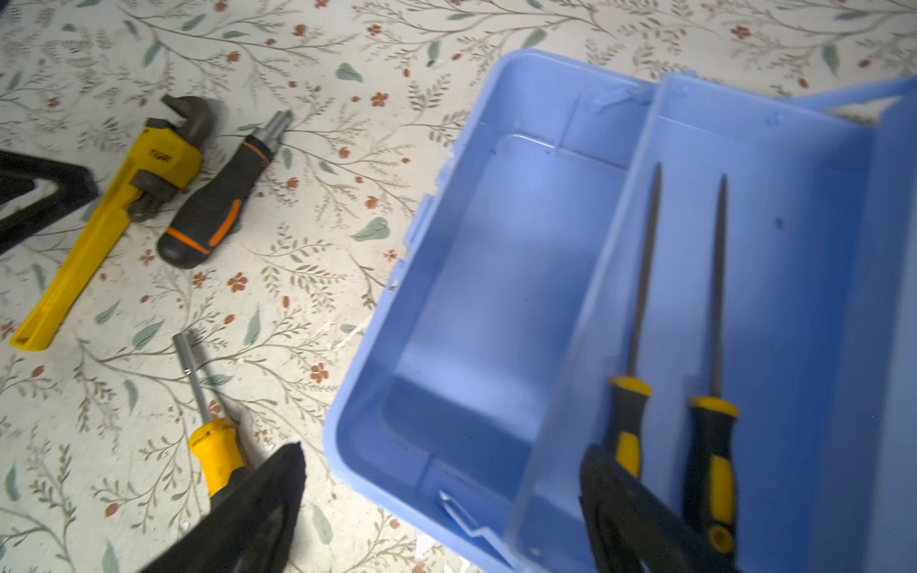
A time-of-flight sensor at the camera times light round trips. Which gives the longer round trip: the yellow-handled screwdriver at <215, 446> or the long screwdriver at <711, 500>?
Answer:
the yellow-handled screwdriver
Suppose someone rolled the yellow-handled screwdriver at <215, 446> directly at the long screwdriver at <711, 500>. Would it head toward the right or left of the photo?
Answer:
right
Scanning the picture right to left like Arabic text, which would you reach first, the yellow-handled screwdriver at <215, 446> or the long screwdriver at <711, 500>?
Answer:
the long screwdriver
